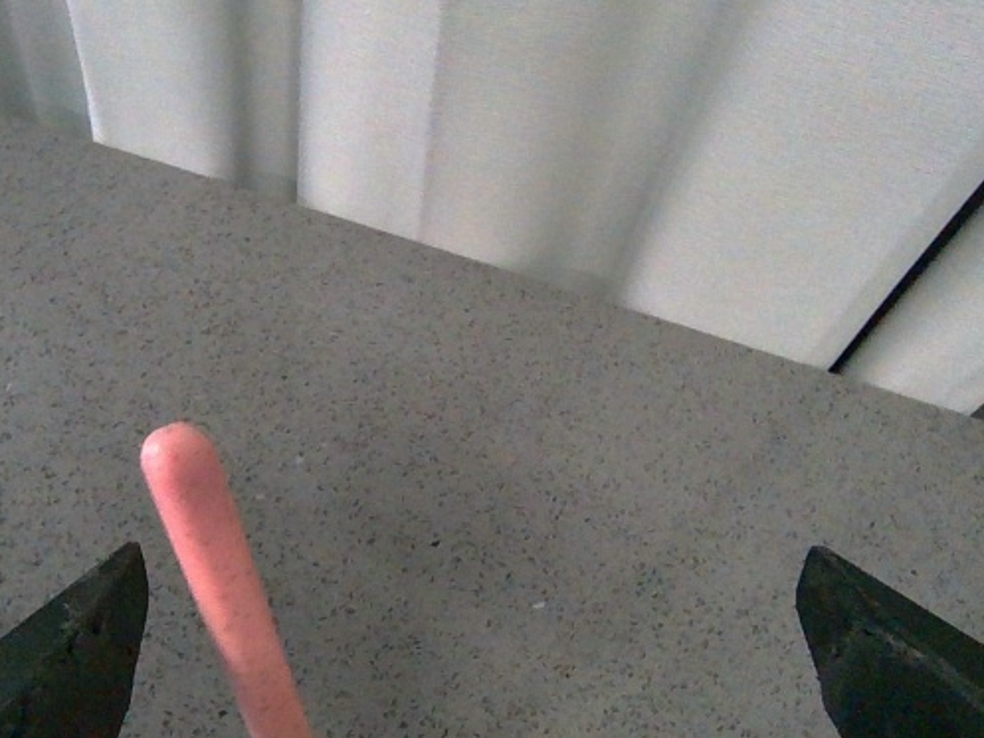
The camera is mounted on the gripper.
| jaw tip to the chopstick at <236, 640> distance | 2.8 cm |
